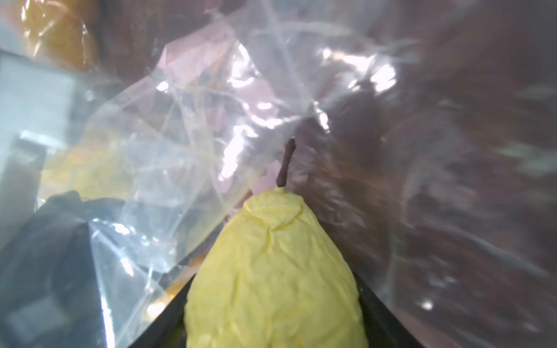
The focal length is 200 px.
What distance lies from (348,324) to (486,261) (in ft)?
0.173

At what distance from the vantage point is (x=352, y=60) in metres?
0.077

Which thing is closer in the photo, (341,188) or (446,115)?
(446,115)

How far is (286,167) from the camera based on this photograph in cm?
10.7

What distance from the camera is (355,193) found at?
89mm

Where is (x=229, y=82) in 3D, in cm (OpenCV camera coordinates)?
(-2.7, -5.0, 11.8)

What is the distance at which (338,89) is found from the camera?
8.2 centimetres

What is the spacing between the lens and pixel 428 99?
2.60 inches

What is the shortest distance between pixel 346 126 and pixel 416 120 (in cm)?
2.4

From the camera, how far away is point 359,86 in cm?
7.8

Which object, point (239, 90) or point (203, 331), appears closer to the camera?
point (203, 331)

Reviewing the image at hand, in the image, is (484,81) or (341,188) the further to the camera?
(341,188)

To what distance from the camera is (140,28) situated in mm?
163

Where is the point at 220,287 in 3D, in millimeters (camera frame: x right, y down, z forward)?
(-18, 37, 66)

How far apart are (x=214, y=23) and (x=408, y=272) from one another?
6.09 inches

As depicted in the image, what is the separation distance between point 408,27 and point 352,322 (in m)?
0.093

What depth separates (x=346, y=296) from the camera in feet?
0.224

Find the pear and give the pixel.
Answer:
[271, 271]
